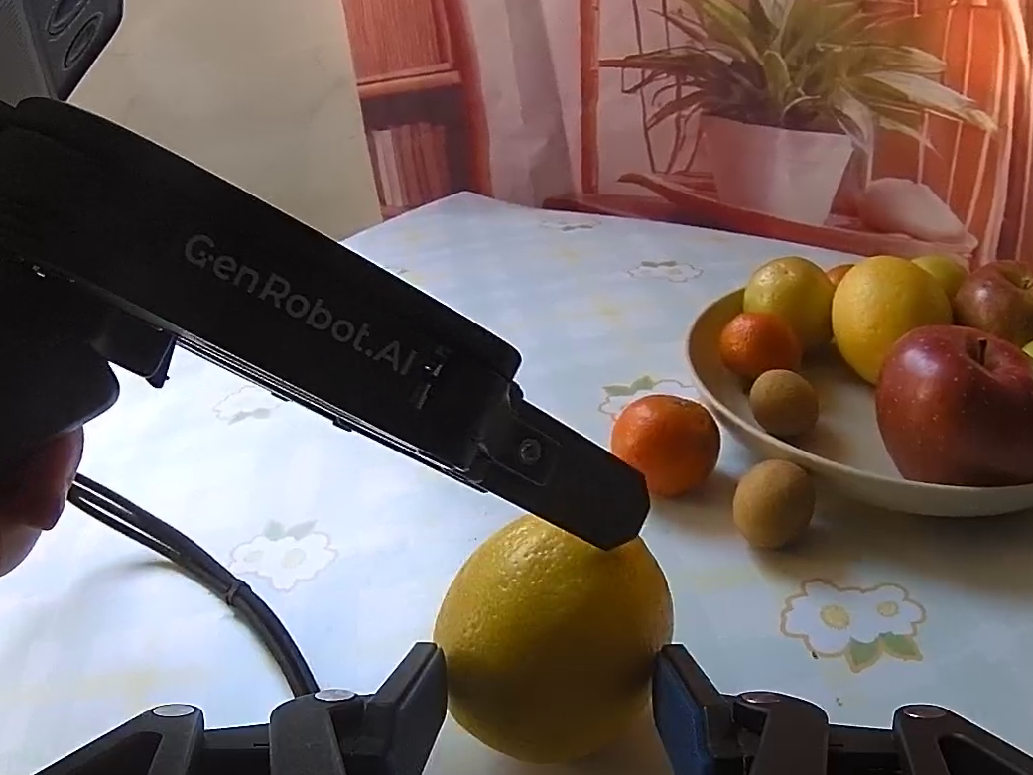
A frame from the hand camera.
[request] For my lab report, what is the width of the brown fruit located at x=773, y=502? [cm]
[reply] 2.7 cm wide.
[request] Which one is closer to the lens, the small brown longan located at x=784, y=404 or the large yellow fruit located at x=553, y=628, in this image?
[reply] I'd say the large yellow fruit.
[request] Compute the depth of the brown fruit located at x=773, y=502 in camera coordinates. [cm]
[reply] It's 22.9 cm away.
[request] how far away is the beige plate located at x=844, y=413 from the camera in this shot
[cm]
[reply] Maybe 29.6 cm.
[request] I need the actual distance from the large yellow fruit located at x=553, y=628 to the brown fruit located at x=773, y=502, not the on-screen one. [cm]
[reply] I'd say 12.4 cm.
